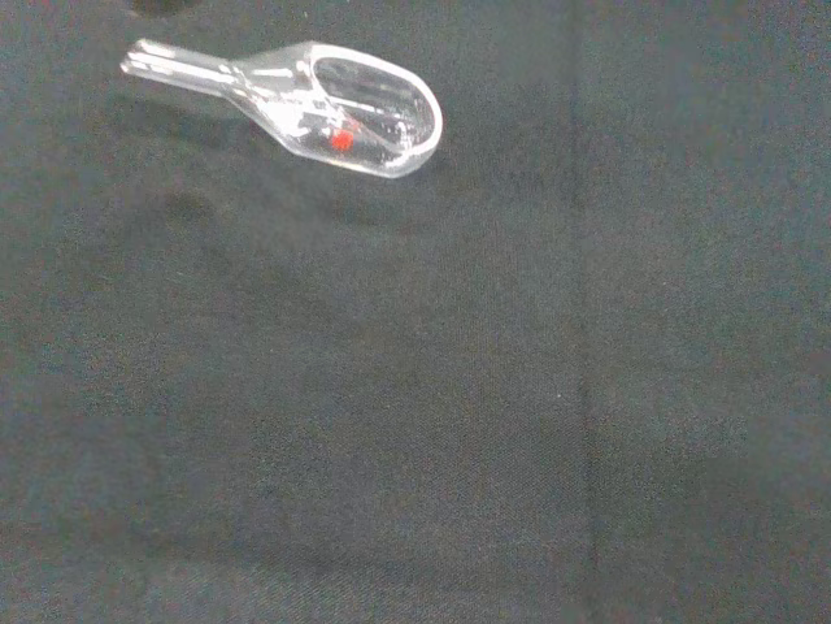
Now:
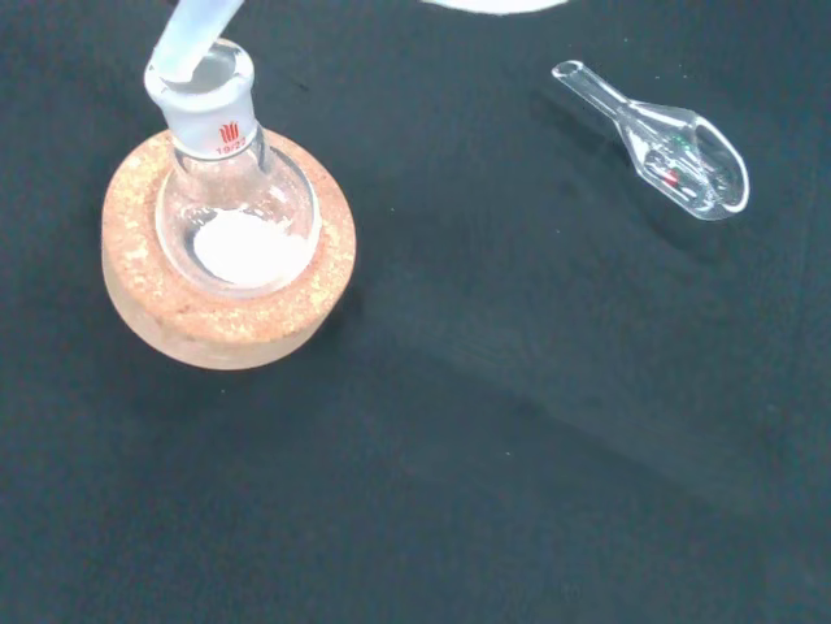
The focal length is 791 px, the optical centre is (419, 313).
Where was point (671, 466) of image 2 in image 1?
[405, 539]
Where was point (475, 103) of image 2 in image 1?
[26, 143]
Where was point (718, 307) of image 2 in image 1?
[445, 284]
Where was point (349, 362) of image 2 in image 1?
out of view
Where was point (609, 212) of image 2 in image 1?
[255, 216]
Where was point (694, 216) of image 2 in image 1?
[384, 177]
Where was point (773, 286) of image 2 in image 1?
[525, 226]
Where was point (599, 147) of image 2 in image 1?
[227, 136]
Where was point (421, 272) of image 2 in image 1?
out of view
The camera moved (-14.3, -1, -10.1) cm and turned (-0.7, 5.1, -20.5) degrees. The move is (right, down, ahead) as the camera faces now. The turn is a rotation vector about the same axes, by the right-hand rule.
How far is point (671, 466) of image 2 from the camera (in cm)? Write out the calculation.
In image 1: (405, 539)
Lens distortion: small
Corrected for the turn = (405, 539) rotated by (0.7, -5.1, 20.5) degrees = (259, 499)
Disparity in x = 259 - 671 = -412 px
Pixels from centre = 259 - 419 = -160 px
Depth = (focal length * move right - pixels from centre * move ahead) / disparity = (791 * (-14.3) - (-160) * (-10.1)) / (-412) = (-11311.3 - 1616) / (-412) = -12927.3 / (-412) = 31.4 cm
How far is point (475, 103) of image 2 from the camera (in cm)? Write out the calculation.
In image 1: (26, 143)
Lens distortion: small
Corrected for the turn = (26, 143) rotated by (0.7, -5.1, 20.5) degrees = (26, -21)
Disparity in x = 26 - 475 = -449 px
Pixels from centre = 26 - 419 = -393 px
Depth = (focal length * move right - pixels from centre * move ahead) / disparity = (791 * (-14.3) - (-393) * (-10.1)) / (-449) = (-11311.3 - 3969.3) / (-449) = -15280.6 / (-449) = 34.0 cm
